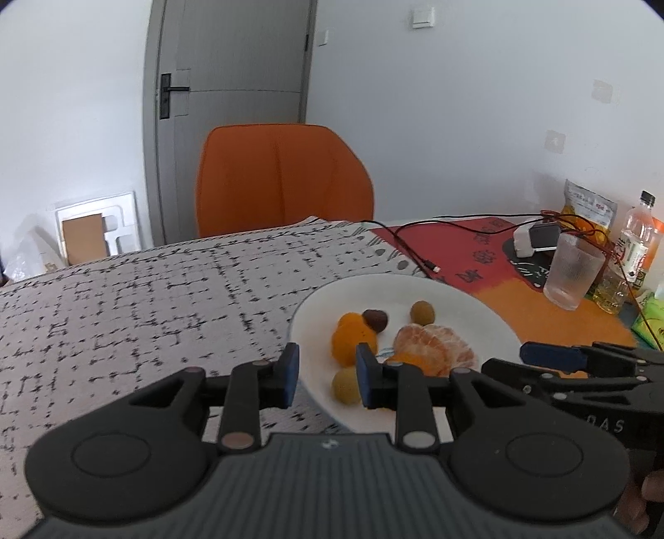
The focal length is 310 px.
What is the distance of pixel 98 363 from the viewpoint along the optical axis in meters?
0.211

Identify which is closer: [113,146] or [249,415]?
[249,415]

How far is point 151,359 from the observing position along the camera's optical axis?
0.756 ft

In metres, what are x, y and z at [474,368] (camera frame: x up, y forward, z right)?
(-0.077, 0.232, 0.123)

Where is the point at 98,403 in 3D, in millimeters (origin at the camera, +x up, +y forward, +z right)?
(-101, 178, -184)

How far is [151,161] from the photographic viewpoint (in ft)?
4.235

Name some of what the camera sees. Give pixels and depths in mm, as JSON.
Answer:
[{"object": "greenish-brown fruit", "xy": [347, 386], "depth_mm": 210}]

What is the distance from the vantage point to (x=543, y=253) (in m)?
0.527

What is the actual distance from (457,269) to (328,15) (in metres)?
1.564

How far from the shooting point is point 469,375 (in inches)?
3.56

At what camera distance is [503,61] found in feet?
2.005

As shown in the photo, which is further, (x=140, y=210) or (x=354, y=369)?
(x=140, y=210)

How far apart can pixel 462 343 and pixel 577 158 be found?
2.171 feet

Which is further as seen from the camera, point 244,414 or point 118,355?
point 118,355

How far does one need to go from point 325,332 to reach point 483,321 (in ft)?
0.521

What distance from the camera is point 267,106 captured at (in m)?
1.474

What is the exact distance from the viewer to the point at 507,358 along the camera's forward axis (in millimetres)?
237

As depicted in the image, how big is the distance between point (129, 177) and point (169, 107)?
408mm
